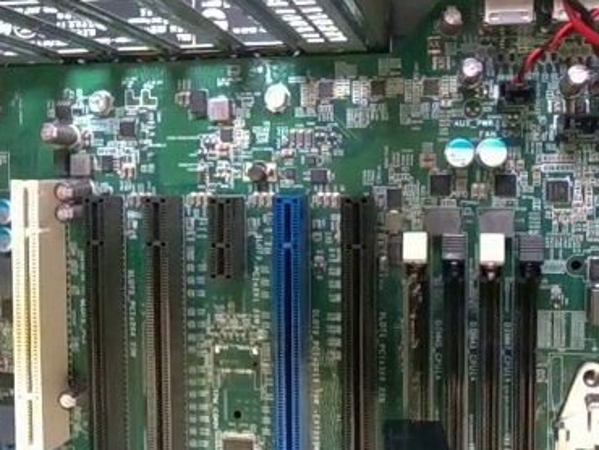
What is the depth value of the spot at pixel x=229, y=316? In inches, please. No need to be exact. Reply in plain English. The estimated depth of the spot at pixel x=229, y=316 from the camera is 8 inches.
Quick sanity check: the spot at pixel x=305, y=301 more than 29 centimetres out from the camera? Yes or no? No
